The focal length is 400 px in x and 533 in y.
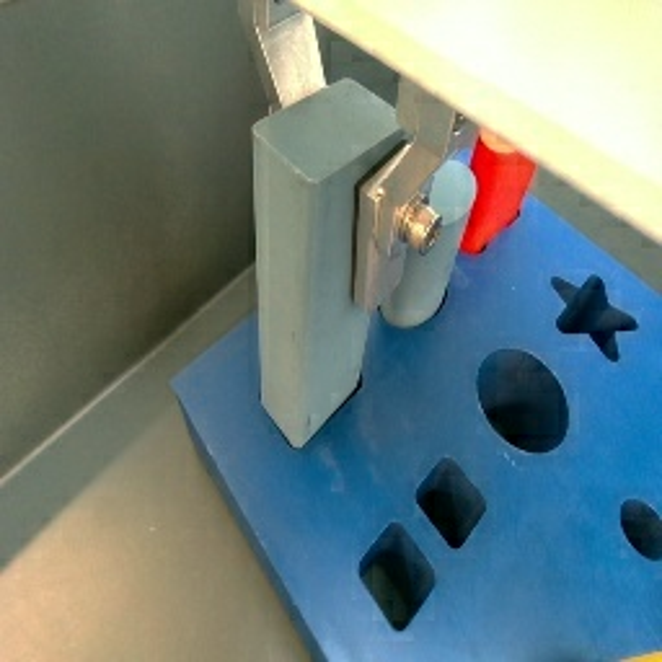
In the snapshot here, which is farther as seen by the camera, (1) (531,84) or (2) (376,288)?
(2) (376,288)

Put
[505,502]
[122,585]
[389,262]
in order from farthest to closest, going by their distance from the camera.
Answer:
[122,585]
[505,502]
[389,262]

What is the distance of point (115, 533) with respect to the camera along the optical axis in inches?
7.77

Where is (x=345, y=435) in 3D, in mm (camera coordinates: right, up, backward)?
(9, -34, -175)

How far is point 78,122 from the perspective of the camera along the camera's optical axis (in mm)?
188

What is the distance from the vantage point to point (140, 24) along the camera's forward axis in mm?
194

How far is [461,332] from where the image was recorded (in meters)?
0.205

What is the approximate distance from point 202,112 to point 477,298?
17.2cm

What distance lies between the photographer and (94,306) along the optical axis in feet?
0.708

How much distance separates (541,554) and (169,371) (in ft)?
0.666

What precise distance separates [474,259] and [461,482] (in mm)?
101

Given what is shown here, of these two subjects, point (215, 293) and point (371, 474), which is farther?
point (215, 293)

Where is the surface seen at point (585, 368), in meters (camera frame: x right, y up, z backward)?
(0.130, -0.014, -0.198)

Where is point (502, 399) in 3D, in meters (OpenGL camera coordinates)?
(0.101, -0.029, -0.226)

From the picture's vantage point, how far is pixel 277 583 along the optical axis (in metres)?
0.159

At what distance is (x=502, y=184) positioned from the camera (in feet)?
0.685

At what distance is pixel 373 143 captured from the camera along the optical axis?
0.360ft

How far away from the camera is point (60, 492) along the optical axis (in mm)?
205

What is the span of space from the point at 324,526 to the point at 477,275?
0.443ft

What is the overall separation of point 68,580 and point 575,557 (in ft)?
0.724

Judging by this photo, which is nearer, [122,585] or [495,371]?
[122,585]

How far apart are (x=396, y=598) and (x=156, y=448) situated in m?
0.137

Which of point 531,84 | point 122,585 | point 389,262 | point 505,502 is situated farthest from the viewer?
point 122,585
